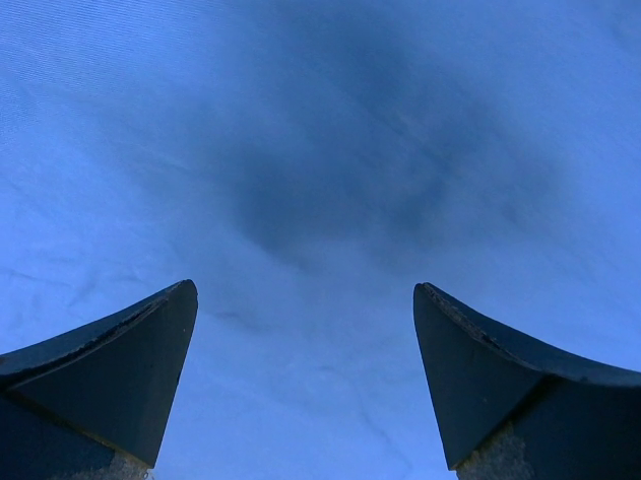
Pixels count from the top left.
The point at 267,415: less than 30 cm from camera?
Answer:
Yes
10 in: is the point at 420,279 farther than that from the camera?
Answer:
No
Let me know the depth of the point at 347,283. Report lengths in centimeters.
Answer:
18.8 cm
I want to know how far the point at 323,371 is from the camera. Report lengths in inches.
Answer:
8.8 in
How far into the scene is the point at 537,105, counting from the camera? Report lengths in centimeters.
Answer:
13.7 cm
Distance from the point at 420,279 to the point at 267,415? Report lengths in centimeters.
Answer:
13.9 cm
